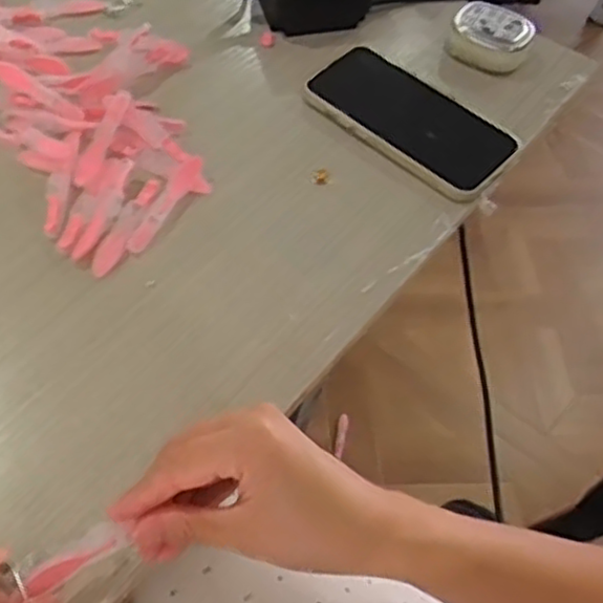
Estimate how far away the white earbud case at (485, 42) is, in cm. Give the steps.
Opposite edges: (451, 23), (529, 52)
True size: about 6.3 cm
Size in the image = sqrt((529 - 451)^2 + (52 - 23)^2) = 83 px
Focal length: about 730 px
Distance = focal length * true size / size in the image = 730 * 6.3 / 83 = 55.4 cm
